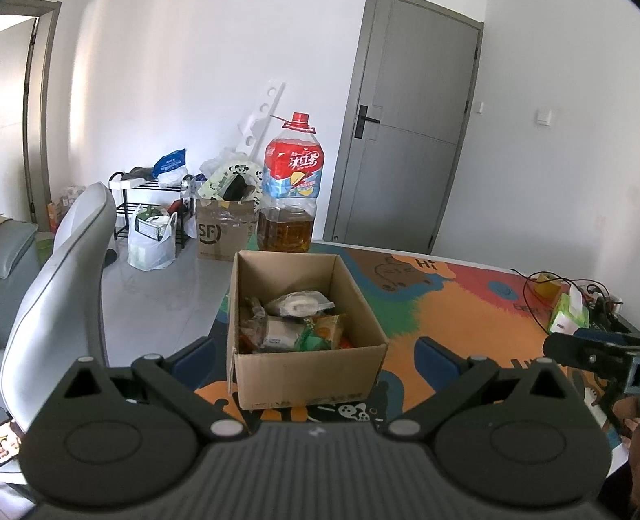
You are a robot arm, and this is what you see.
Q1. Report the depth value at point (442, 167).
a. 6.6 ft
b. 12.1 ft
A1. a

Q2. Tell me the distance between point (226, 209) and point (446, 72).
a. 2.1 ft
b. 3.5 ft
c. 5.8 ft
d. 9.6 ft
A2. c

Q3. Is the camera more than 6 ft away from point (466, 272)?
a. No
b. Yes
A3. a

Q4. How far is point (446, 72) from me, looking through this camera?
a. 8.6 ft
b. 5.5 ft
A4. b

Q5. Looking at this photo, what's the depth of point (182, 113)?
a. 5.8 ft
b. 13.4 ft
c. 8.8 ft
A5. a

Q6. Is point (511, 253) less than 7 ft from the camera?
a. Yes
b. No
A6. a

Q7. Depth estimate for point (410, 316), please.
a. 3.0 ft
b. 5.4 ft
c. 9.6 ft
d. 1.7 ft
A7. d

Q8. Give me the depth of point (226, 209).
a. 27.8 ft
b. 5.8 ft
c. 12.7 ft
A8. b

